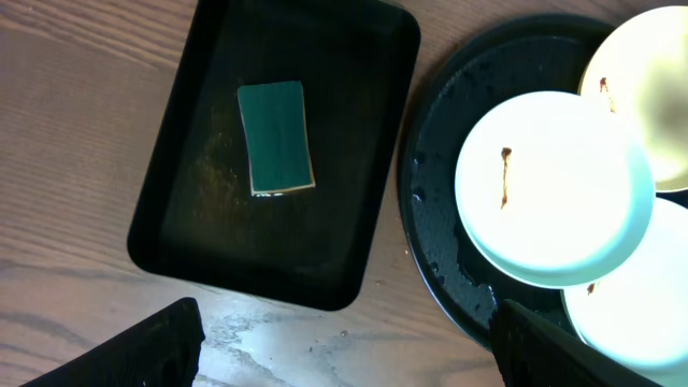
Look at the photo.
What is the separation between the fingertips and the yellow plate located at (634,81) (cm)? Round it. 45 cm
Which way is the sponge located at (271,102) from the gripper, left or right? left
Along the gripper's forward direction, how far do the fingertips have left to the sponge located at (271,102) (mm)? 224 mm
